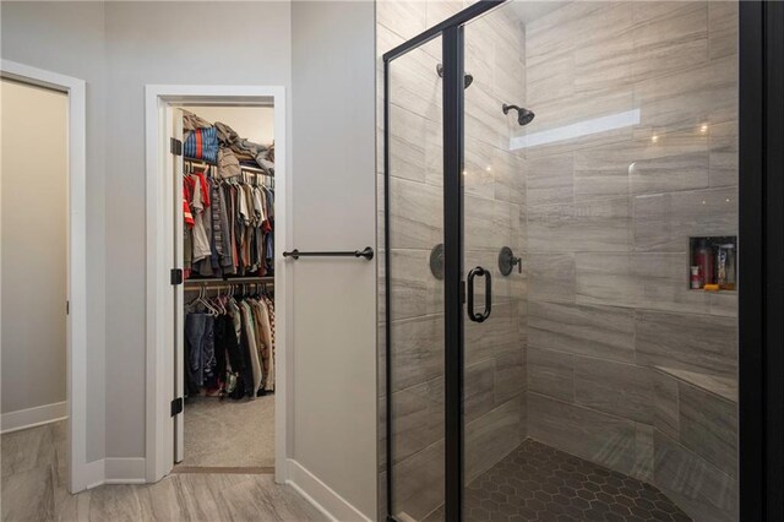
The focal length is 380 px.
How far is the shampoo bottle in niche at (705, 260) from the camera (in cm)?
141.5
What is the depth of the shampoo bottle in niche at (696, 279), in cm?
145.9
